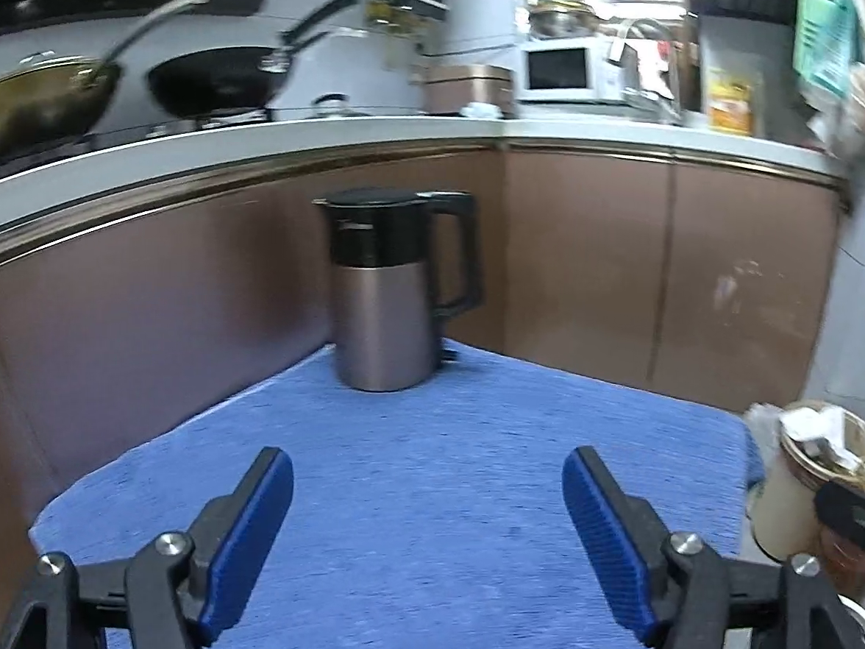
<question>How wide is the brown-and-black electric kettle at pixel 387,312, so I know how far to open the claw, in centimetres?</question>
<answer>That'd be about 18.5 centimetres.</answer>
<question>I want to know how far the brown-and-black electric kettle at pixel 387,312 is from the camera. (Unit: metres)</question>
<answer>About 0.535 metres from the camera.</answer>
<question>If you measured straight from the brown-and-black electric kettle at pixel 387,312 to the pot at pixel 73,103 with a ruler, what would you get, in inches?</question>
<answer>Around 22.2 inches, point to point.</answer>
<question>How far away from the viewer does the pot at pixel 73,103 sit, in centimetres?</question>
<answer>About 43.6 centimetres.</answer>
